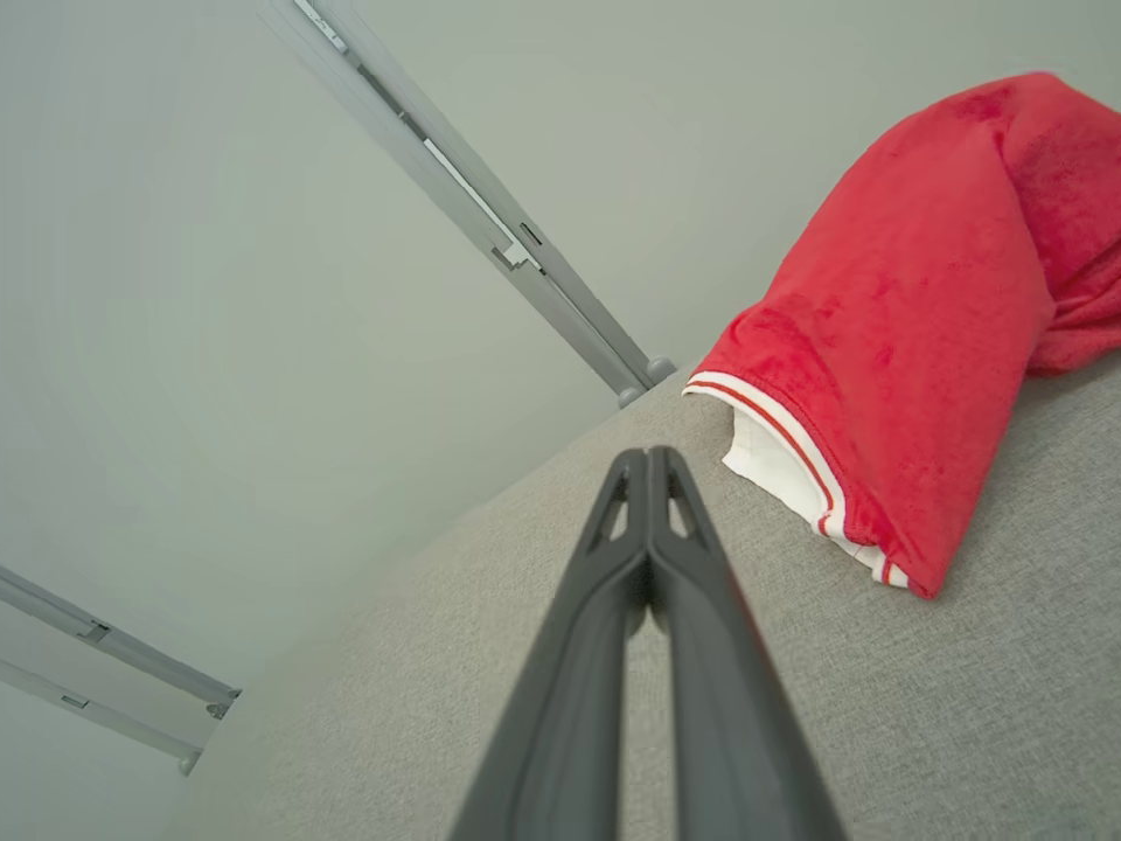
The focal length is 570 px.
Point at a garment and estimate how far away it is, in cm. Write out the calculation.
Position in the image: (980, 266)
Edges: (809, 520), (1120, 115)
Size in the image = sqrt((1120 - 809)^2 + (520 - 115)^2) = 511 px
True size: about 20.5 cm
Depth = focal length * true size / size in the image = 570 * 20.5 / 511 = 22.9 cm
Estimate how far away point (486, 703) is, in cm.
32.7
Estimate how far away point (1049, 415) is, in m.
0.22
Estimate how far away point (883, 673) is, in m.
0.20
